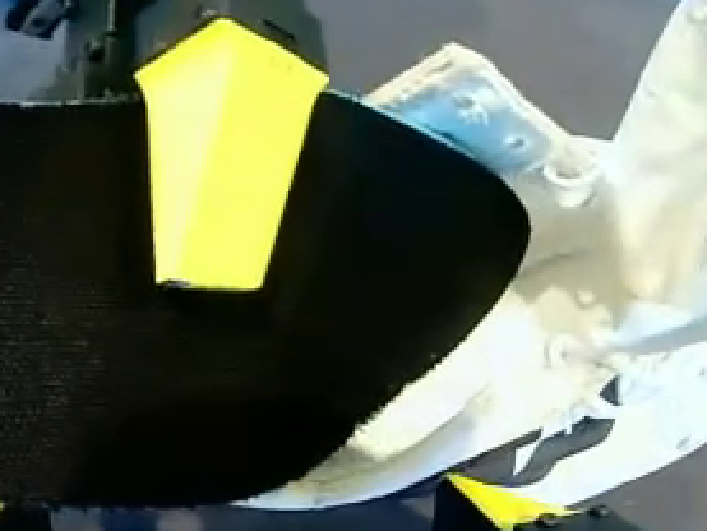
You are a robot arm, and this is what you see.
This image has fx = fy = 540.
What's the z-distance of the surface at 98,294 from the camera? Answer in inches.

2.6 inches

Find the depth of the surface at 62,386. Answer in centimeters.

6.2 centimeters

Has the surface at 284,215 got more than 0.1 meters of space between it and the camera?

no

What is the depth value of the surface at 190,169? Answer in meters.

0.069 meters

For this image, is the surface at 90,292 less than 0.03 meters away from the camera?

no

